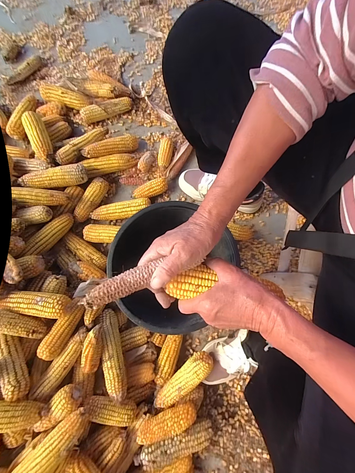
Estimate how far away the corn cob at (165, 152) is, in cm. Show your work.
Opposite edges: (168, 137), (162, 168)
Physical span: about 9.8 cm
Apparent span = sqrt((168 - 162)^2 + (168 - 137)^2) = 32 px
Focal length: about 220 px
Distance from the camera = focal length * physical span / apparent span = 220 * 9.8 / 32 = 67.4 cm
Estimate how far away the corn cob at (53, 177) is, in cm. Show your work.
Opposite edges: (20, 183), (87, 173)
Physical span: about 18.9 cm
Apparent span = sqrt((87 - 20)^2 + (183 - 173)^2) = 68 px
Distance from the camera = focal length * physical span / apparent span = 220 * 18.9 / 68 = 61.1 cm
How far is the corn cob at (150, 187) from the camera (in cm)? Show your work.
Opposite edges: (132, 196), (167, 183)
Physical span: about 11.1 cm
Apparent span = sqrt((167 - 132)^2 + (196 - 183)^2) = 37 px
Distance from the camera = focal length * physical span / apparent span = 220 * 11.1 / 37 = 66.0 cm
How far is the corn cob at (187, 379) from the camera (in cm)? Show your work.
Opposite edges: (209, 354), (159, 408)
Physical span: about 16.8 cm
Apparent span = sqrt((209 - 159)^2 + (408 - 354)^2) = 74 px
Distance from the camera = focal length * physical span / apparent span = 220 * 16.8 / 74 = 49.9 cm
